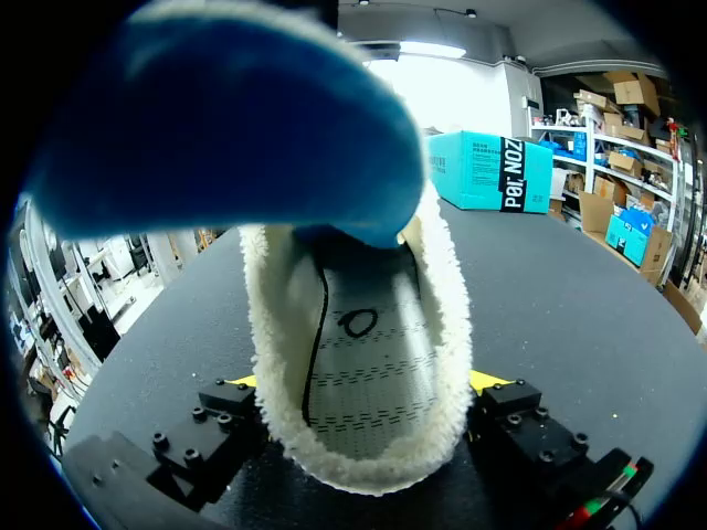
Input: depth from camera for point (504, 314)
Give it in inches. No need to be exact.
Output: Approx. 6 inches.
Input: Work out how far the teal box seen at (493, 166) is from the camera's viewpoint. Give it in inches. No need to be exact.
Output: Approx. 13 inches.
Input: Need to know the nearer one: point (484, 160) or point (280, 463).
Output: Point (280, 463).
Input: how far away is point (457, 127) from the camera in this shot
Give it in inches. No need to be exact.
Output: Approx. 105 inches.
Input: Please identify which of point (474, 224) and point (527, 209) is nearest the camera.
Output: Point (474, 224).
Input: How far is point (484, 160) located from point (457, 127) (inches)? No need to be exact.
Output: Approx. 130 inches.
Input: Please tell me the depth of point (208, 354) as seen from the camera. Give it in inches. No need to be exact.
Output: Approx. 5 inches.
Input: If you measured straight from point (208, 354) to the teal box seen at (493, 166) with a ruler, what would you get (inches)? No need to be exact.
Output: Approx. 18 inches.
